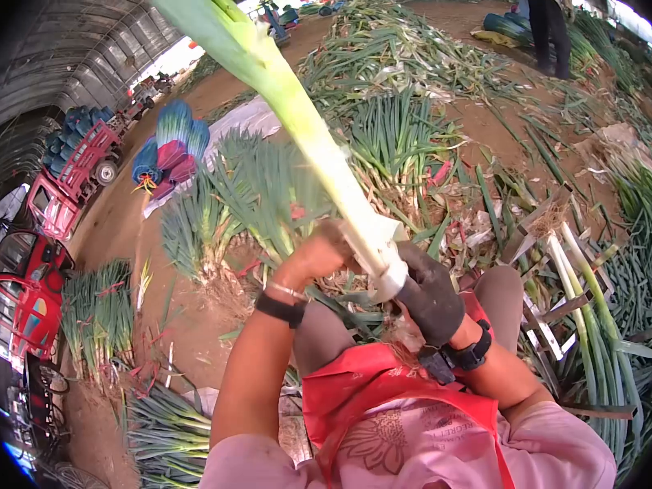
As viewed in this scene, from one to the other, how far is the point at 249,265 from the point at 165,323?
761 millimetres

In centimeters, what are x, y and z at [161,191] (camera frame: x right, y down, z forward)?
(-145.9, -45.2, 184.0)

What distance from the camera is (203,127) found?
2098mm

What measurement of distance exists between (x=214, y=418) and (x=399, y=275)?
10.74 inches

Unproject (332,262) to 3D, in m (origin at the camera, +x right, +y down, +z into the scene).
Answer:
(0.008, 0.022, 0.319)

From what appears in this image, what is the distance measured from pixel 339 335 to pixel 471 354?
29.6 cm

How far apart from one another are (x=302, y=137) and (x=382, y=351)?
1.158 feet

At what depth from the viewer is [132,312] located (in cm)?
135.1

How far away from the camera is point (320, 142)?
0.205 meters

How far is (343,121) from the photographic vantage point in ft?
4.792

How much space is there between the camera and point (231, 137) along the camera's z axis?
4.756 feet

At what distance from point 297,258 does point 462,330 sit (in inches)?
8.76

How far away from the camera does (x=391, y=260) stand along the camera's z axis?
0.839 ft

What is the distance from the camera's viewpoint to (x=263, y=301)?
12.00 inches

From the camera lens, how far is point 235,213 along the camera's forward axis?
1.049m

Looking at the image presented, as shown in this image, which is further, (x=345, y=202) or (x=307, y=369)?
(x=307, y=369)

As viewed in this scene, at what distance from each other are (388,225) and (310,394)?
340mm

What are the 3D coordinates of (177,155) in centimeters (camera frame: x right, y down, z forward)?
(-118.9, -69.6, 164.9)

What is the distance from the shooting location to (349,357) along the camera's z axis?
0.407m

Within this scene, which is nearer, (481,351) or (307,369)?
(481,351)
